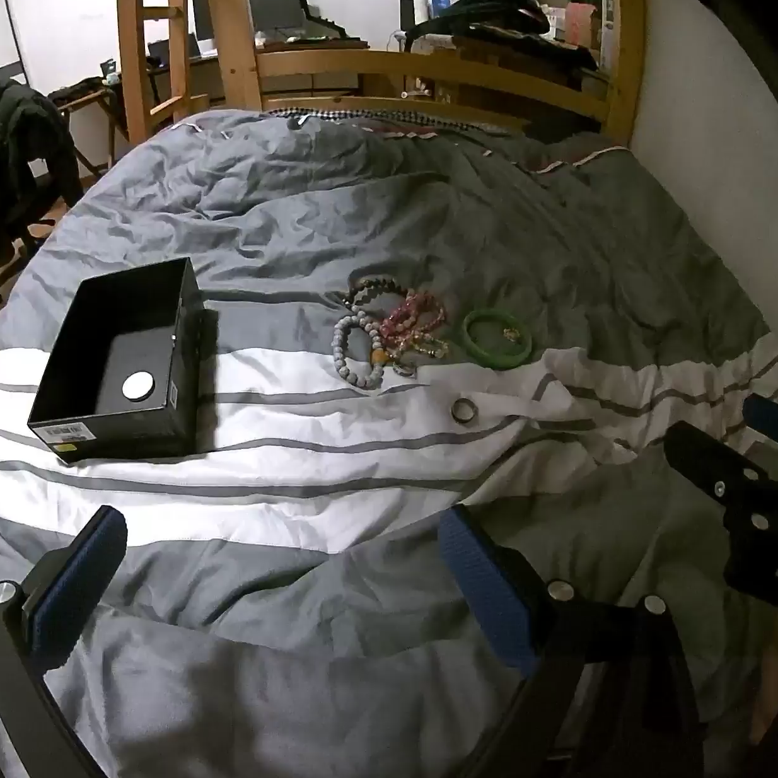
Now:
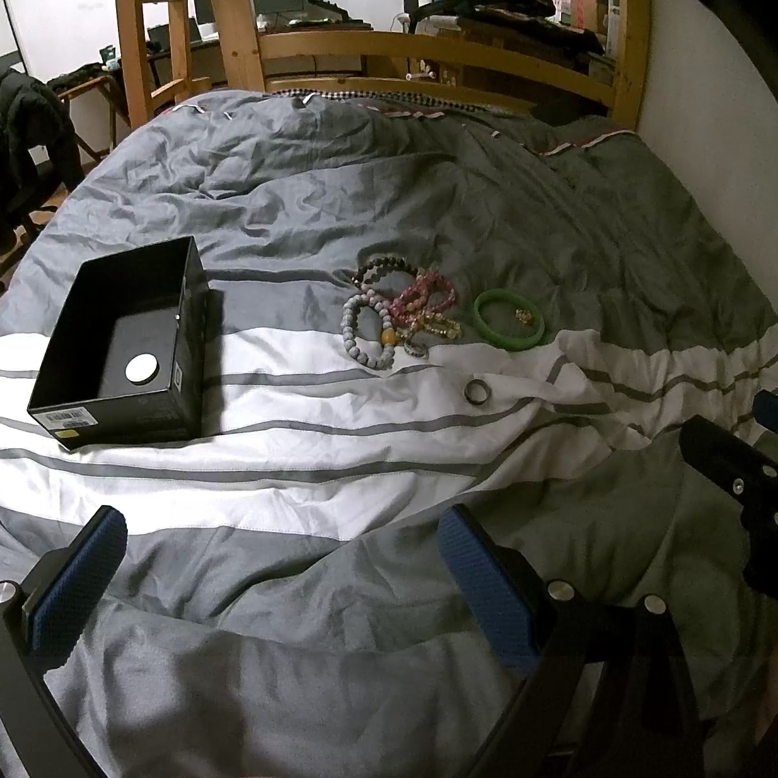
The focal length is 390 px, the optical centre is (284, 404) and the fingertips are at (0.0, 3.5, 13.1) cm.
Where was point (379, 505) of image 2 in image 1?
[368, 520]
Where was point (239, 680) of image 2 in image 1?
[231, 683]
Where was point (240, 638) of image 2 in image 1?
[232, 644]
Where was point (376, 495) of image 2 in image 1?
[364, 510]
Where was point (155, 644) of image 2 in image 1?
[150, 647]
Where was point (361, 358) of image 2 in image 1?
[350, 378]
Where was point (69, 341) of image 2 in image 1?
[68, 357]
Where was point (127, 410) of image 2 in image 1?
[123, 426]
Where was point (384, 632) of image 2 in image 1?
[372, 639]
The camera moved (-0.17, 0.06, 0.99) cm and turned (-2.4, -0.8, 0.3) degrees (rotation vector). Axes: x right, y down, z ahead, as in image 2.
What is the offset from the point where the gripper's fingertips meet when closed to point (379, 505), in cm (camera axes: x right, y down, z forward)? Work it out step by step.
Same point in image 1: (368, 520)
Lens distortion: small
Without the rotation = (368, 520) rotated by (2.4, 0.8, -0.3) degrees = (373, 502)
Disparity in x = 373 - 379 = -6 px, too small to triangulate
Depth by eye ≈ 23.0 cm
Right of the camera ≈ 5.9 cm
Down from the camera ≈ 6.2 cm
From the fingertips = (right, down, depth) - fingertips = (5.9, 6.2, 23.0) - (0.0, 3.5, 13.1) = (5.9, 2.7, 9.9) cm
If I closed now, would that point be between the fingertips? no
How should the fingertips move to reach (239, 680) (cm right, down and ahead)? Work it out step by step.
Same point in image 1: (231, 683)
Lens distortion: too large to triangulate
Depth by eye ≈ 13.9 cm
Right of the camera ≈ -2.0 cm
Down from the camera ≈ 12.1 cm
From the fingertips = (right, down, depth) - fingertips = (-2.0, 12.1, 13.9) - (0.0, 3.5, 13.1) = (-2.0, 8.6, 0.8) cm
If I closed now, would that point be between the fingertips? no
